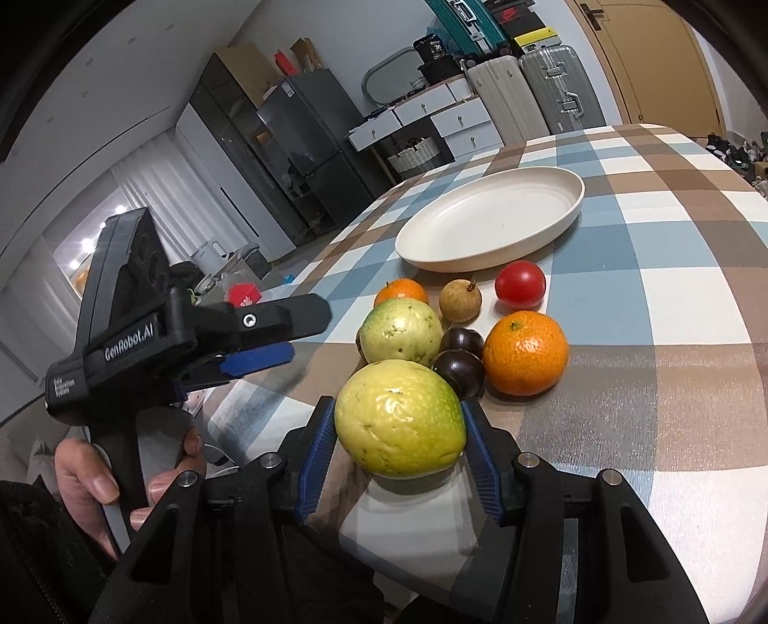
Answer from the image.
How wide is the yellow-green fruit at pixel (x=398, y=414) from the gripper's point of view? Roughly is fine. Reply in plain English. That'd be about 5 cm.
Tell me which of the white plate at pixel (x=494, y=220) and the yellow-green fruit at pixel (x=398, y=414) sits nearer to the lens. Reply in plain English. The yellow-green fruit.
